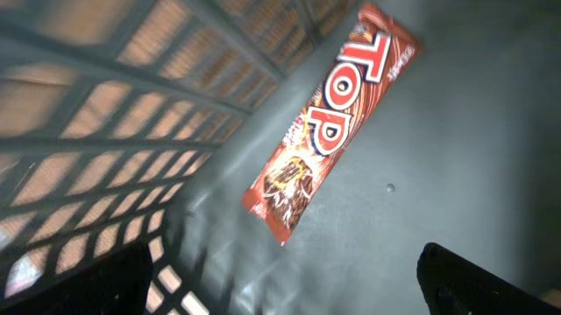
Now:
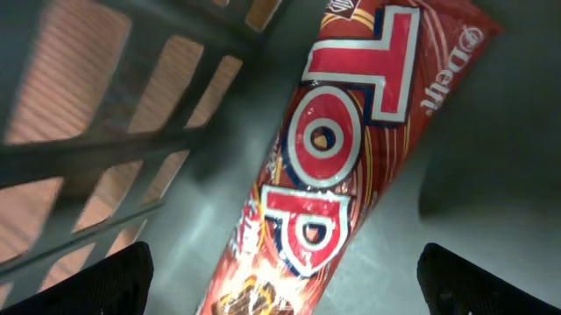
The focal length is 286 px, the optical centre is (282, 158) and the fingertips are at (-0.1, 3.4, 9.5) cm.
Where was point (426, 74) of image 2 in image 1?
[390, 63]
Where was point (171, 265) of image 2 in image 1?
[240, 158]
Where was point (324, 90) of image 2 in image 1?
[346, 64]
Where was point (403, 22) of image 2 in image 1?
[384, 40]
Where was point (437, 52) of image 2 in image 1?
[396, 54]
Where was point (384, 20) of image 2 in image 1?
[376, 38]
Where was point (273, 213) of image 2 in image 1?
[313, 120]
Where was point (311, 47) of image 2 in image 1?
[343, 45]
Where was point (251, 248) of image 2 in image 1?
[296, 139]
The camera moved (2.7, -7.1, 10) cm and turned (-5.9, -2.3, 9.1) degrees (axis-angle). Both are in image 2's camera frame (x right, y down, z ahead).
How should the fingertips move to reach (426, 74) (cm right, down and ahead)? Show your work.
In image 1: (390, 63)
Lens distortion: small
Without the rotation = (390, 63) rotated by (5.9, 2.3, -9.1) degrees = (389, 9)
Shift in y = 9 - 74 = -65 px
Pixels from centre = 9 - 158 = -149 px
Depth = (focal length * move down - pixels from centre * move ahead) / shift = (286 * (-7.1) - (-149) * 10) / (-65) = (-2030.6 - (-1490)) / (-65) = -540.6 / (-65) = 8.3 cm
Right of the camera = (x - centre x) * depth / focal length = (426 - 282) * 8.3 / 286 = 4.2 cm
Down from the camera = (y - centre y) * depth / focal length = (74 - 158) * 8.3 / 286 = -2.4 cm
Offset = (right, down, depth) - fingertips = (4.2, -2.4, 8.3) - (-0.1, 3.4, 9.5) = (4.3, -5.8, -1.2) cm
If I closed now, would that point be between the fingertips? no
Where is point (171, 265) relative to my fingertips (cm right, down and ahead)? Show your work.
In image 1: (240, 158)
Lens distortion: small
Without the rotation = (240, 158) rotated by (5.9, 2.3, -9.1) degrees = (250, 134)
Shift in y = 134 - 265 = -131 px
Pixels from centre = 134 - 158 = -24 px
Depth = (focal length * move down - pixels from centre * move ahead) / shift = (286 * (-7.1) - (-24) * 10) / (-131) = (-2030.6 - (-240)) / (-131) = -1790.6 / (-131) = 13.7 cm
Right of the camera = (x - centre x) * depth / focal length = (171 - 282) * 13.7 / 286 = -5.3 cm
Down from the camera = (y - centre y) * depth / focal length = (265 - 158) * 13.7 / 286 = 5.1 cm
Offset = (right, down, depth) - fingertips = (-5.3, 5.1, 13.7) - (-0.1, 3.4, 9.5) = (-5.2, 1.7, 4.2) cm
If I closed now, would that point be between the fingertips? no
